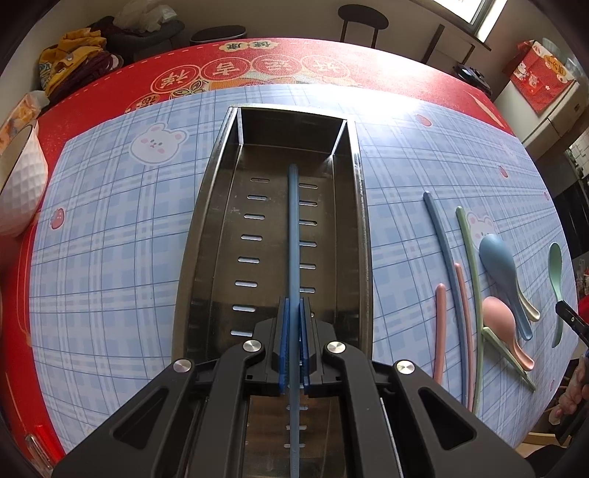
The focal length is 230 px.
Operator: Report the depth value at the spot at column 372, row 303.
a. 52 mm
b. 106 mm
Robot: b
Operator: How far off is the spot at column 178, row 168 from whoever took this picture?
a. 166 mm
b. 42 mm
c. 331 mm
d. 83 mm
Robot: a
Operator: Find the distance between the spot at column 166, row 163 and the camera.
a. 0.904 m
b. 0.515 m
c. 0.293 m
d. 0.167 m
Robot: d
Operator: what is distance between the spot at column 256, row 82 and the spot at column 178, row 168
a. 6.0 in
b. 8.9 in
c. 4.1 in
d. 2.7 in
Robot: a
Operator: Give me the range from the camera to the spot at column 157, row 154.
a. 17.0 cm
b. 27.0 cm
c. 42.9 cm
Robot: a
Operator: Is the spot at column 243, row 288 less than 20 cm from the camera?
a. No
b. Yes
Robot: b
